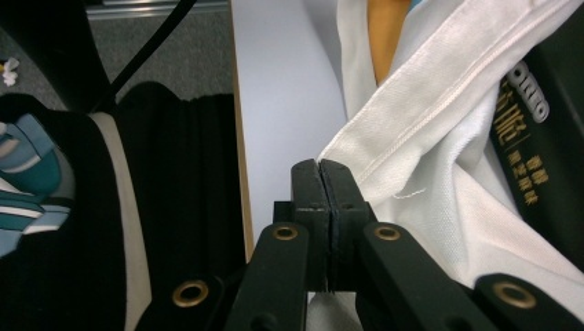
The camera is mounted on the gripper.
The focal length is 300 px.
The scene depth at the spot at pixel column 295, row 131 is 0.20 metres.
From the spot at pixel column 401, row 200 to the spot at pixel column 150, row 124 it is 0.23 metres.
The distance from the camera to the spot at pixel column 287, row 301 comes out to 0.05 metres.
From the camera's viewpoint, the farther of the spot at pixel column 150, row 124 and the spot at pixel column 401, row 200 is the spot at pixel column 150, row 124.
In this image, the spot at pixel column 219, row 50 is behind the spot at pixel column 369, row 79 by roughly 0.85 metres.
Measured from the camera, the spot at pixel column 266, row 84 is 0.21 metres away.
